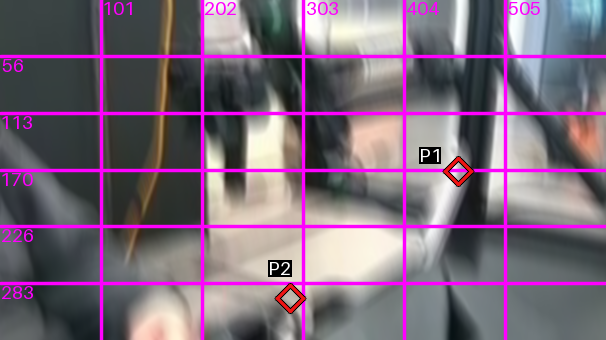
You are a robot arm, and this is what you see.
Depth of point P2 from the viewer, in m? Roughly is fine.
2.5 meters, roughly.
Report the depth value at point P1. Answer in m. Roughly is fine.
It's about 0.8 meters away.
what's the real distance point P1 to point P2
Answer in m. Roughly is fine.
They're about 1.8 meters apart.
